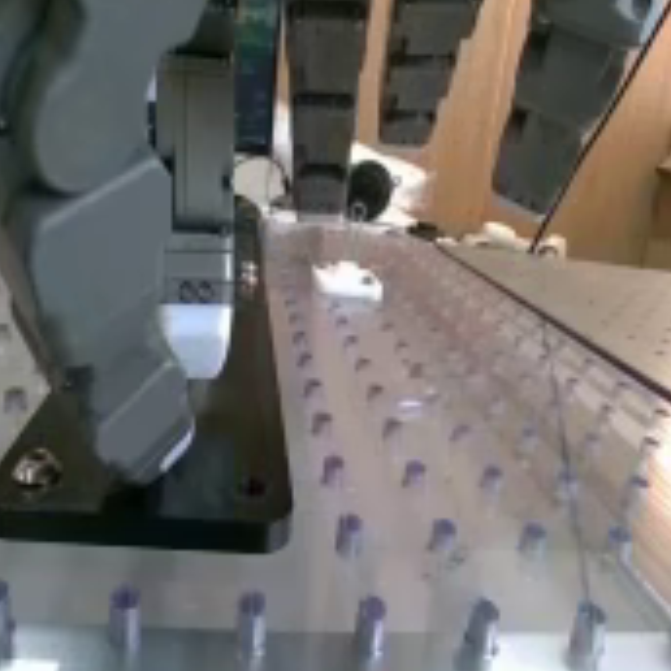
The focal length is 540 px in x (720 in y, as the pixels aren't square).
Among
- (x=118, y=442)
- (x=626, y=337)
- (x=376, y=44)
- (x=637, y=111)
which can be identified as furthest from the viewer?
(x=637, y=111)

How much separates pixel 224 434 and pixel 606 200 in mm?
3386

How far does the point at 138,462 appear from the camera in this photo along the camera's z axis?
103mm

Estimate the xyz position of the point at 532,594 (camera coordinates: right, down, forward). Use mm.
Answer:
(45, 45, 125)

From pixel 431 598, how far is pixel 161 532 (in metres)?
0.060

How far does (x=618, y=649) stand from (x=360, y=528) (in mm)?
57

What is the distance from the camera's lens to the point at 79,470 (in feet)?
0.405

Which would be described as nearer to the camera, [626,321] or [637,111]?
[626,321]

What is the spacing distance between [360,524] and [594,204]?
3338 millimetres

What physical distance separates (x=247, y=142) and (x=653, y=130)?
282.8cm

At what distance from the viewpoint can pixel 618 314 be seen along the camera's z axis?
15.80 inches

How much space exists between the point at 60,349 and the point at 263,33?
1.136 metres

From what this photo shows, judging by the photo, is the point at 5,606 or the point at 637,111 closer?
the point at 5,606

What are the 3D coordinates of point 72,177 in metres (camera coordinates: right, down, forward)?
(-0.032, -0.014, 0.062)

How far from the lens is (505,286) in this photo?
0.430 metres

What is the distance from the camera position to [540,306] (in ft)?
1.279

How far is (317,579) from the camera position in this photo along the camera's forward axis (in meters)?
0.118

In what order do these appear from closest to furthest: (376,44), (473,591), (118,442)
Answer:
(118,442) < (473,591) < (376,44)

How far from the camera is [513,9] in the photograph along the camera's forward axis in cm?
275.3

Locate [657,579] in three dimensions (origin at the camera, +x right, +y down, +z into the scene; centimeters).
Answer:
(7.9, 4.5, 13.7)

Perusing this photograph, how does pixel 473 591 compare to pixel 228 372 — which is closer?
pixel 473 591

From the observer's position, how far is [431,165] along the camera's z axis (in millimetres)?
2812

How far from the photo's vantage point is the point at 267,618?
10.6cm
